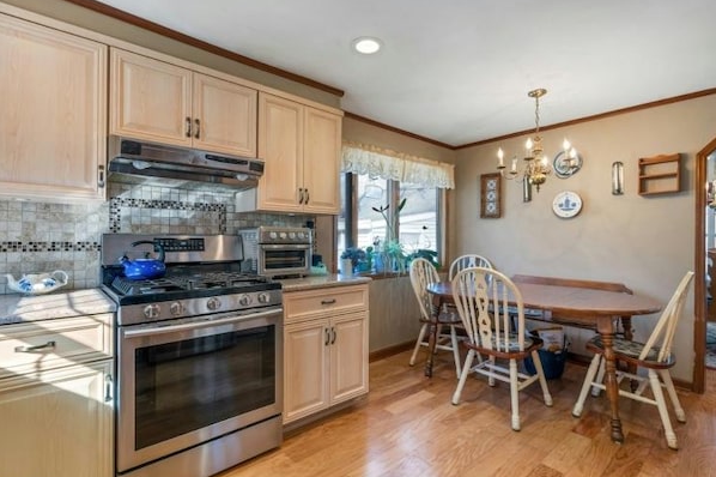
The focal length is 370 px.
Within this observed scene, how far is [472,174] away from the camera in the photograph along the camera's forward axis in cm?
432

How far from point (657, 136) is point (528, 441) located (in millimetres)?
2673

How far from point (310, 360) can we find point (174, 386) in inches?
30.0

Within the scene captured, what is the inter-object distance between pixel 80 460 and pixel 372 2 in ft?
7.84

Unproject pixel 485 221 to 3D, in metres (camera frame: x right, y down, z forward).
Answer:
(1.46, -0.20, 4.20)

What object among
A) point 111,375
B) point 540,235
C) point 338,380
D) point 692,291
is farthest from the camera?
point 540,235

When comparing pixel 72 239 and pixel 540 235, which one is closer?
pixel 72 239

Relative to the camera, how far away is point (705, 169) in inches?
111

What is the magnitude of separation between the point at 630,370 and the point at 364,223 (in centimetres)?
258

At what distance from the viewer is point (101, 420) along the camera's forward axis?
5.05 ft

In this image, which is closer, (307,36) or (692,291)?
(307,36)

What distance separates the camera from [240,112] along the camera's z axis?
2.23 meters

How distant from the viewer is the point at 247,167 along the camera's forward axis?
2.09 m

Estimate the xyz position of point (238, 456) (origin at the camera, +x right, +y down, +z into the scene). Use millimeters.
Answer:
(-607, 1110, 1873)

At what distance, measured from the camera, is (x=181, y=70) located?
6.64ft

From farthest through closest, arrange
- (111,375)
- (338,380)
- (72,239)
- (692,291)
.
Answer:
(692,291) → (338,380) → (72,239) → (111,375)

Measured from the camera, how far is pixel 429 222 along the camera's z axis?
170 inches

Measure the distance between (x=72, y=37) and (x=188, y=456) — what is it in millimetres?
2011

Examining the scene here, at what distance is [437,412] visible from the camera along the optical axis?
2460mm

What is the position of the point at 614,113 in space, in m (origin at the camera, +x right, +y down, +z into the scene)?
(2.27, -1.10, 3.25)

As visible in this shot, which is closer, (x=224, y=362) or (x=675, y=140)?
(x=224, y=362)

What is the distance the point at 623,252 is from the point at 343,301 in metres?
2.59

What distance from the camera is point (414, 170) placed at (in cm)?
393
